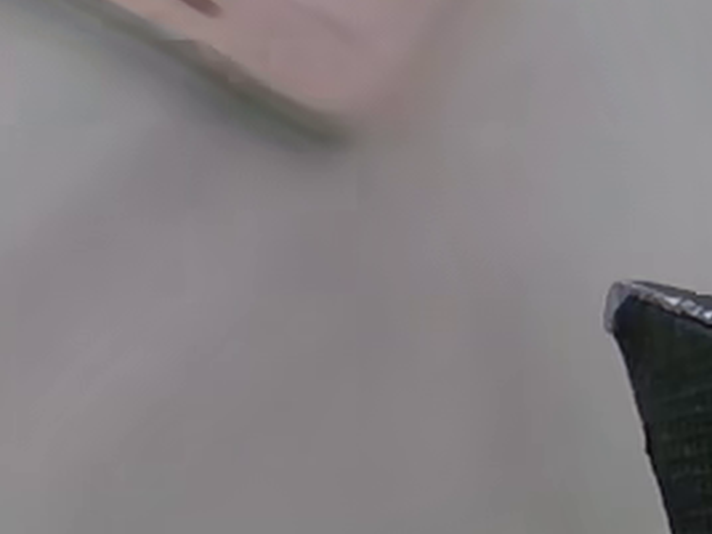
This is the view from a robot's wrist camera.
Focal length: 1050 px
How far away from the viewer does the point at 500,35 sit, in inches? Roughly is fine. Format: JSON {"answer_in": 7}
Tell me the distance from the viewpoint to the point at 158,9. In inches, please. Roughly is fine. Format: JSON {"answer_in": 7}
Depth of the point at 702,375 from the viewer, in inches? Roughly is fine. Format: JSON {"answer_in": 4}
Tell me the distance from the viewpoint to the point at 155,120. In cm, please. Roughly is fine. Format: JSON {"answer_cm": 17}
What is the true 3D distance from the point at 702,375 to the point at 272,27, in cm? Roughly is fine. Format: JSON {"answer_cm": 11}
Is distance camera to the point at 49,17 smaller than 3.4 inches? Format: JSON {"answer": false}
